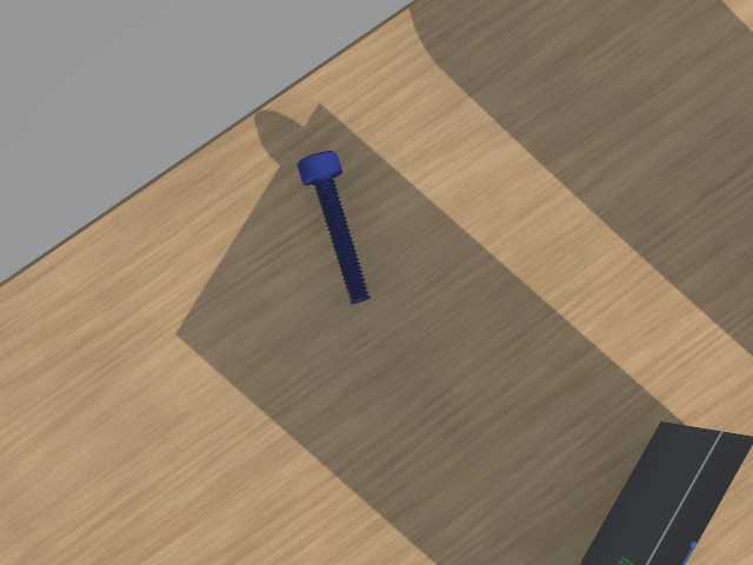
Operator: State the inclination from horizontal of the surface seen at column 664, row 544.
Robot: Around 90 degrees
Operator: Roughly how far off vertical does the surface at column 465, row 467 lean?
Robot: Around 90 degrees
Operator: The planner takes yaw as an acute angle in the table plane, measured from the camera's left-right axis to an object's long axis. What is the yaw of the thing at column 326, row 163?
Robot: Around 73 degrees
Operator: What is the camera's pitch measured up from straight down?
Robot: Around 5 degrees
